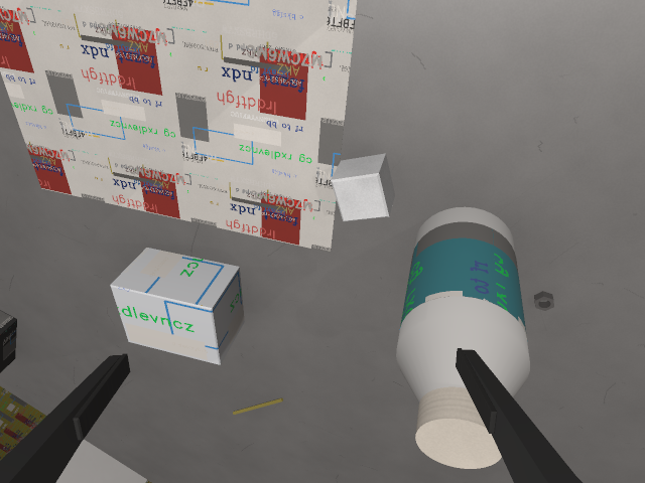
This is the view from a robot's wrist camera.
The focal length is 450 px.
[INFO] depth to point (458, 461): 16.5cm.
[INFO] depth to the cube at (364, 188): 22.0cm.
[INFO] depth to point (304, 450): 42.7cm.
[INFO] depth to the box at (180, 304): 27.9cm.
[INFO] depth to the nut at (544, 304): 25.9cm.
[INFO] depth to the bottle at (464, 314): 17.4cm.
